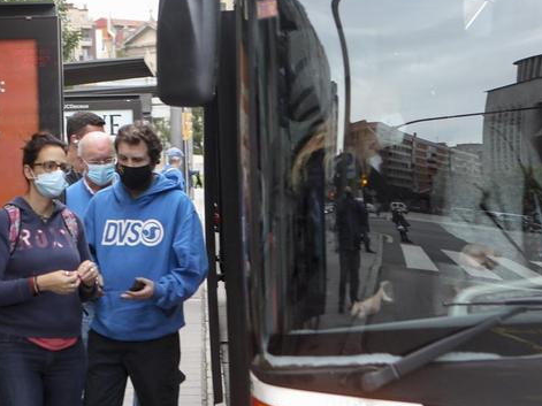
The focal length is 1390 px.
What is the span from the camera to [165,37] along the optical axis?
394 cm

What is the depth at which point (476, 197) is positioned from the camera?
3.84m

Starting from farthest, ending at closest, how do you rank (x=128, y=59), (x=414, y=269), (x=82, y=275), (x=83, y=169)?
(x=128, y=59)
(x=83, y=169)
(x=82, y=275)
(x=414, y=269)

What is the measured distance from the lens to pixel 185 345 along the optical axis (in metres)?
13.3

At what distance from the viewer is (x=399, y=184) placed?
3.84m

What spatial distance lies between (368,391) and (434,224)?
0.51 m

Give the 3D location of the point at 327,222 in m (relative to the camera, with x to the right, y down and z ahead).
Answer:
(0.15, 0.05, 3.82)

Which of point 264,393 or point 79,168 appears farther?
point 79,168

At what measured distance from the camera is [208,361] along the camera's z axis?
12155 mm

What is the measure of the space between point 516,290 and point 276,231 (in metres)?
0.66

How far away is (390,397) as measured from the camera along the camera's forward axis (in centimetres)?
362

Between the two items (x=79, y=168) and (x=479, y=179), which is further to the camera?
(x=79, y=168)

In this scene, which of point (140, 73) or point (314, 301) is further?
point (140, 73)

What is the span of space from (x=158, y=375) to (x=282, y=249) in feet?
8.30

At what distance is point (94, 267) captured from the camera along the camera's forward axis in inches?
217

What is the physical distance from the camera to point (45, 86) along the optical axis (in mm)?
6260

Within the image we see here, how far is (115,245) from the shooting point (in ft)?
20.3

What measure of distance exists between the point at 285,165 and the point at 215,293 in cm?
221

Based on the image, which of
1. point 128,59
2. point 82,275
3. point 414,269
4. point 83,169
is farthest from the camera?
point 128,59

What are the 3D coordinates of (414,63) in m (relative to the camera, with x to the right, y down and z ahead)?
(0.39, -0.38, 3.84)

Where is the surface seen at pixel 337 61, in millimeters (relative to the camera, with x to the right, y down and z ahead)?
(182, -388, 3833)

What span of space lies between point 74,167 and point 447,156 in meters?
4.94

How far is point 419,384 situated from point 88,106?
59.5ft
